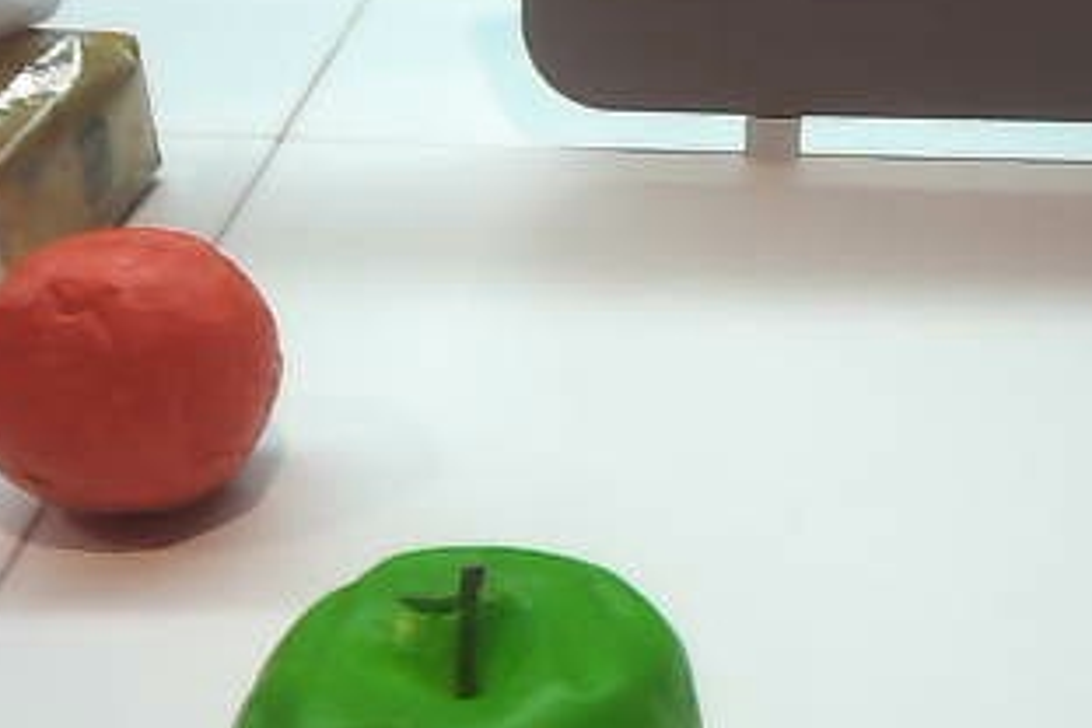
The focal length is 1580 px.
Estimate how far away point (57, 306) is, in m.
0.371
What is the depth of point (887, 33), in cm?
62.9
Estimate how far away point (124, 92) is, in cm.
56.1
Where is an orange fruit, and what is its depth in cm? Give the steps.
Location: (120, 365)
Edge pixels: (120, 229), (120, 512)
Apparent size = 512 - 229 = 283 px
True size: about 6.9 cm
Depth = focal length * true size / apparent size = 1580 * 6.9 / 283 = 38.5 cm
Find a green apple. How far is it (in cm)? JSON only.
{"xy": [470, 712], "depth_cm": 25.3}
